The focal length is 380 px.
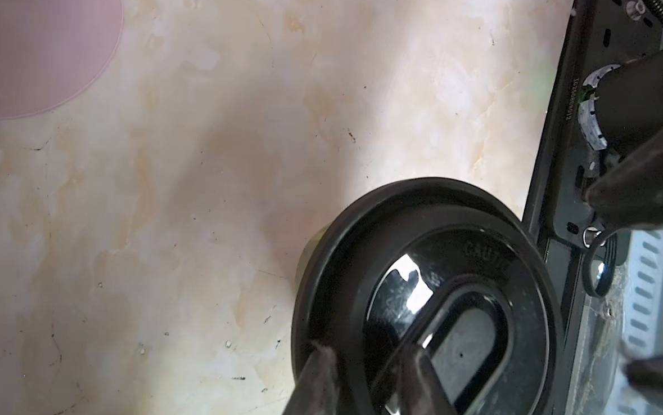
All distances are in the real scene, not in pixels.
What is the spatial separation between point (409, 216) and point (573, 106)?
22.8 cm

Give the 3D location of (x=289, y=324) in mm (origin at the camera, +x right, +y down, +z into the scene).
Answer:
(-21, 58, 219)

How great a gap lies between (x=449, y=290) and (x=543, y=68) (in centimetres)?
23.5

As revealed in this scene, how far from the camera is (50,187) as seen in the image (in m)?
0.20

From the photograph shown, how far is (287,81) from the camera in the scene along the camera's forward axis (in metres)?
0.22

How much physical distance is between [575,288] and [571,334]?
28 millimetres

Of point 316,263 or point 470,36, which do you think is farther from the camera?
point 470,36

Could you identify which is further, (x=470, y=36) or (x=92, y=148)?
(x=470, y=36)

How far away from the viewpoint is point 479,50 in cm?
25.1

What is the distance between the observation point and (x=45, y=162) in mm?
194

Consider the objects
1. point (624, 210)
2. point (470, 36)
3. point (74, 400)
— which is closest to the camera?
point (624, 210)

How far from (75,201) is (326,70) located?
0.477 feet

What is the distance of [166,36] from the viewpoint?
0.21 meters

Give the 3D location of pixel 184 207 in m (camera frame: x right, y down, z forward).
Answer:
(-0.076, -0.002, 0.208)

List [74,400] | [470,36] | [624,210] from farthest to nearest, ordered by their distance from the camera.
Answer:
[470,36] → [74,400] → [624,210]

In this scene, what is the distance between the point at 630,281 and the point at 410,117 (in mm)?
203

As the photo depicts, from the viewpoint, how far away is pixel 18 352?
192 millimetres

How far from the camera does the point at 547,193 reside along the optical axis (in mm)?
258

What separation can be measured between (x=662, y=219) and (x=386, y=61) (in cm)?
17.6

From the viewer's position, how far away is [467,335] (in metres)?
0.11

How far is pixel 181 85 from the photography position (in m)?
0.21

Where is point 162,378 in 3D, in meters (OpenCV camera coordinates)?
(-0.081, 0.076, 0.205)

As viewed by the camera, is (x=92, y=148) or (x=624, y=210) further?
(x=92, y=148)
